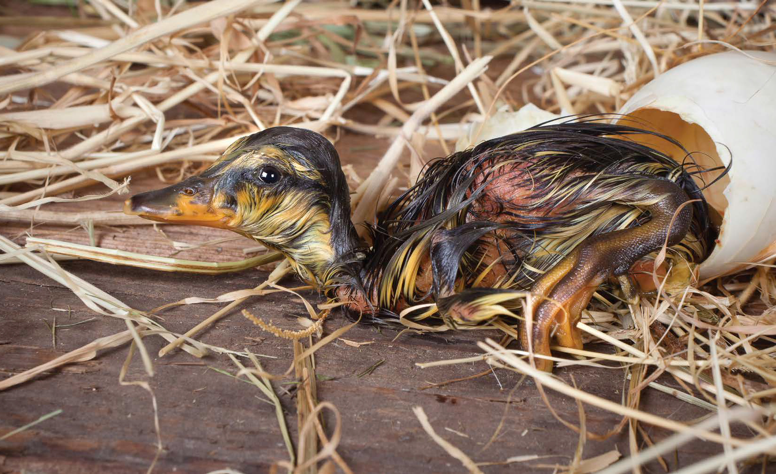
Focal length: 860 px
At its longest, the duckling at [459, 221] measures roughly 12cm.
Relative to the camera, the duckling at [459, 221] sits at a depth of 17cm.
